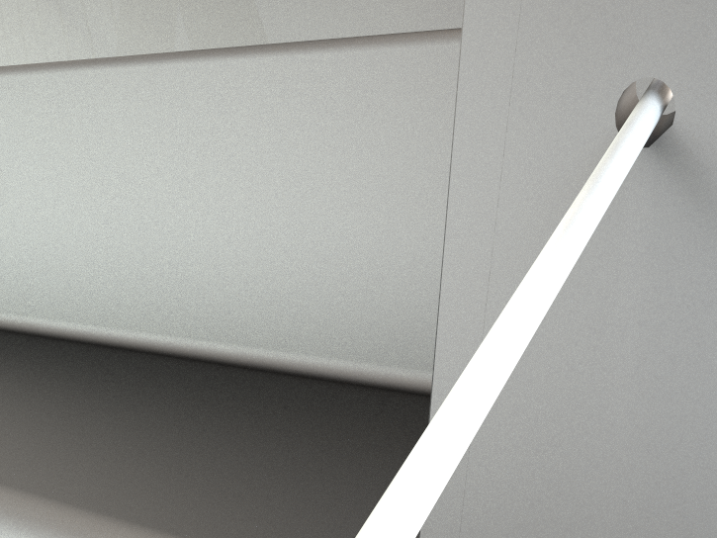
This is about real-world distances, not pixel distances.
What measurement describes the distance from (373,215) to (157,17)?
1.66 ft

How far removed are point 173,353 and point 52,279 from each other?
0.36 feet

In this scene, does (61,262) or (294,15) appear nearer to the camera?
(61,262)

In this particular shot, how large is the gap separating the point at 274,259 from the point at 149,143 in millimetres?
109

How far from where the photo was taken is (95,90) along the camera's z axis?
0.51m

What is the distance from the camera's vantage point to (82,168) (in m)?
0.51

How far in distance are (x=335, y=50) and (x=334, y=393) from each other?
17cm

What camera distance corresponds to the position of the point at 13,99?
548 millimetres

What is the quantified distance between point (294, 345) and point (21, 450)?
23 cm

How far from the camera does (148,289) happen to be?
481 mm

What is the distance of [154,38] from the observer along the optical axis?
828 millimetres

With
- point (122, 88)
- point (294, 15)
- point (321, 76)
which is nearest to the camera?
point (321, 76)

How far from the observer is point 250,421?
0.28 meters

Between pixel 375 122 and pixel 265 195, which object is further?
pixel 265 195

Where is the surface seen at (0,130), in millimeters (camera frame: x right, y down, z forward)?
(-225, -87, 554)

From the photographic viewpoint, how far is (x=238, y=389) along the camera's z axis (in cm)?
35

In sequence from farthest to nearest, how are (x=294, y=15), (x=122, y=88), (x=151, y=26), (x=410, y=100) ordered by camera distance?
(x=151, y=26)
(x=294, y=15)
(x=122, y=88)
(x=410, y=100)

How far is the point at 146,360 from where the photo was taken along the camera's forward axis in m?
0.43

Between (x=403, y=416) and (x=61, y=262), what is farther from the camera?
(x=61, y=262)

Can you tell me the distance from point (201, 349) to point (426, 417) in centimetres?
18

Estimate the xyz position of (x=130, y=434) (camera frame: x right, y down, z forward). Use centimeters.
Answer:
(-6, 5, 24)

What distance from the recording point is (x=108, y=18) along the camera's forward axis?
2.83 feet

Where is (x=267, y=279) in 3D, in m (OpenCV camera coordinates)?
(-0.05, 0.01, 0.44)
